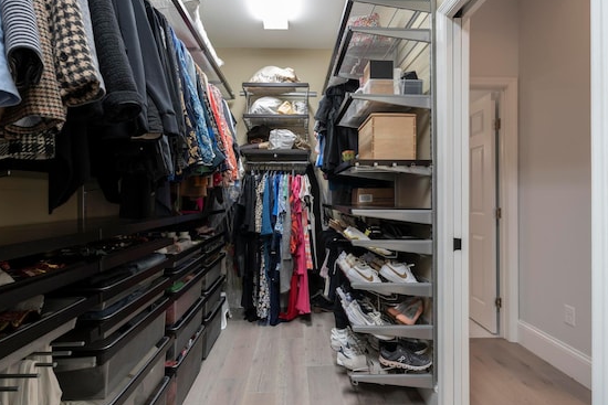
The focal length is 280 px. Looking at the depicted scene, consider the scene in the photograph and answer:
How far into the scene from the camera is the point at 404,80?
147 centimetres

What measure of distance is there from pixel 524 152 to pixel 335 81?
155cm

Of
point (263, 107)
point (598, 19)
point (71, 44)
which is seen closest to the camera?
point (71, 44)

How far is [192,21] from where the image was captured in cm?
162

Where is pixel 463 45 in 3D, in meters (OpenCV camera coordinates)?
(0.76, -0.75, 1.34)

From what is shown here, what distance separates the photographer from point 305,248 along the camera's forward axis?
2.49m

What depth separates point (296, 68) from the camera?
3066 mm

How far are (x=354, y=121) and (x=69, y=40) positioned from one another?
1.61 metres

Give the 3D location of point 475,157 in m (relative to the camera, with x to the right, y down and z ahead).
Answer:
(1.52, -0.41, 2.50)

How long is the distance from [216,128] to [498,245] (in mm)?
2338

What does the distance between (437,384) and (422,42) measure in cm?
178

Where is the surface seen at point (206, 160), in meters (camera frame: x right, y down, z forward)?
(-0.43, -0.19, 1.25)

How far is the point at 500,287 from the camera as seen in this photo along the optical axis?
2.33 metres

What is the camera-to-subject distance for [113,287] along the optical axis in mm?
898

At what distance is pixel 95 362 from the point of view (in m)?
0.87

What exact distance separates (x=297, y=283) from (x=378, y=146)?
1.58 m

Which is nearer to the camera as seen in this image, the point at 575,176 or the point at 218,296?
the point at 575,176

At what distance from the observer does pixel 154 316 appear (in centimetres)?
117

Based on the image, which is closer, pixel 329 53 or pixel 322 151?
pixel 322 151

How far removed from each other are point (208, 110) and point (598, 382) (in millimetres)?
1703

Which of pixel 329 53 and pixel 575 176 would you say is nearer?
pixel 575 176

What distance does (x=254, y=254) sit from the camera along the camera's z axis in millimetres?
2599

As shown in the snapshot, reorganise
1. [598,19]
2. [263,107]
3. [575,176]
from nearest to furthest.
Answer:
1. [598,19]
2. [575,176]
3. [263,107]
